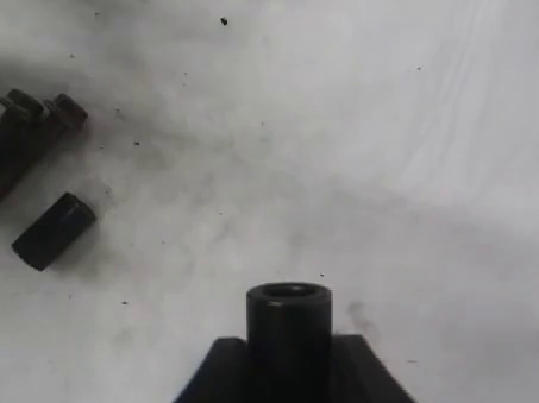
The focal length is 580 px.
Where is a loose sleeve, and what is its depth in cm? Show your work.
Position in the image: (54, 230)
Opposite edges: (24, 261), (84, 203)
Apparent size = sqrt((84 - 24)^2 + (261 - 203)^2) = 83 px
Real size: about 3.5 cm
Depth = focal length * real size / apparent size = 580 * 3.5 / 83 = 24.5 cm
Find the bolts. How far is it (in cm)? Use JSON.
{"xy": [64, 117], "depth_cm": 26.3}
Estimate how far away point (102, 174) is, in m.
0.275
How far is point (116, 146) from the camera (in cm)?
27.7
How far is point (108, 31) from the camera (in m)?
0.281
